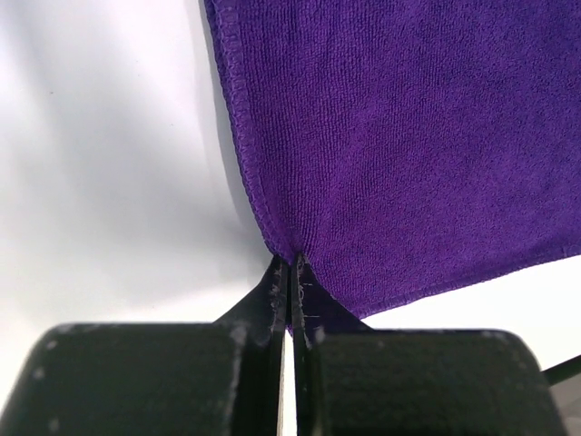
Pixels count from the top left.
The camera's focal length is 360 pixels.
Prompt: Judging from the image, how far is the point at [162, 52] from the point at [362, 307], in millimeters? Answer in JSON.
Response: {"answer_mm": 138}

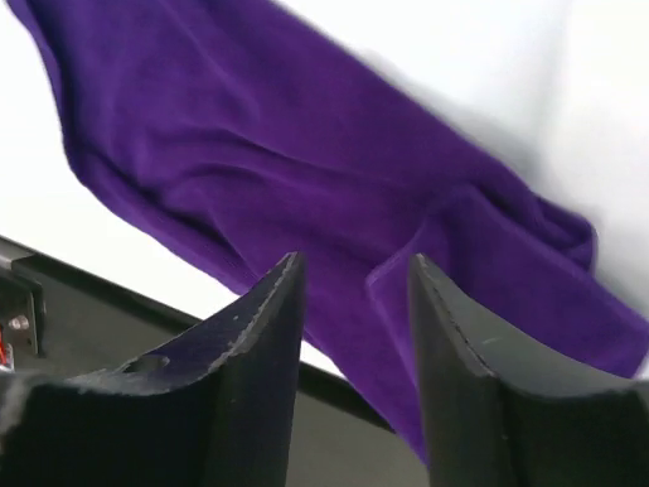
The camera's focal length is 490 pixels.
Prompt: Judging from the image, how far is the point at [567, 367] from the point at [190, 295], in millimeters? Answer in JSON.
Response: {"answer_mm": 297}

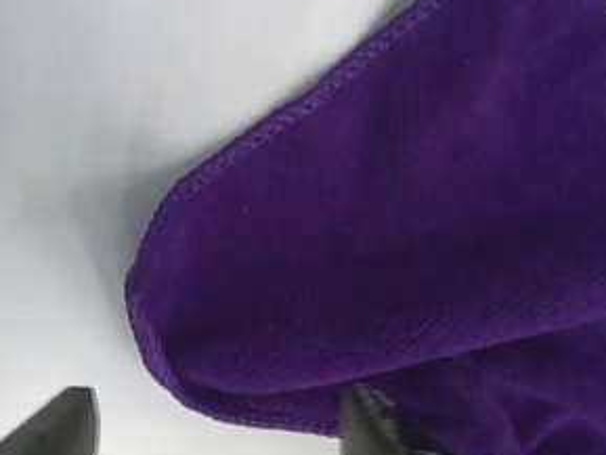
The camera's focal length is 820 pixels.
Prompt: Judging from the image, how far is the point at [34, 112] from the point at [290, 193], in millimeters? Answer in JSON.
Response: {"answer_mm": 63}

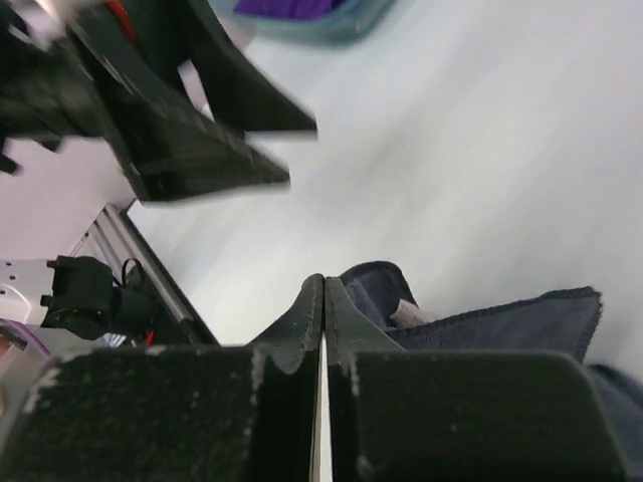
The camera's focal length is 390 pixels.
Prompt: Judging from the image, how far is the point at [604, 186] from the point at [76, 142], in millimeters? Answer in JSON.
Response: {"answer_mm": 770}

